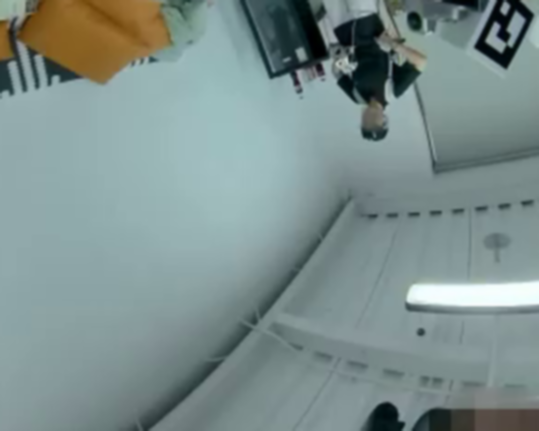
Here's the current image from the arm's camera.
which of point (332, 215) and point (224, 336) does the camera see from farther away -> point (332, 215)
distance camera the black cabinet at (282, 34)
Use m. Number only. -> 1.95
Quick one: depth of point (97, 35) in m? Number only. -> 0.85
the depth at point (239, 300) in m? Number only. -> 2.26
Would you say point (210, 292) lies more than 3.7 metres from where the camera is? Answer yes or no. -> No.
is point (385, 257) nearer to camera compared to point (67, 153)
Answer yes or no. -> No.
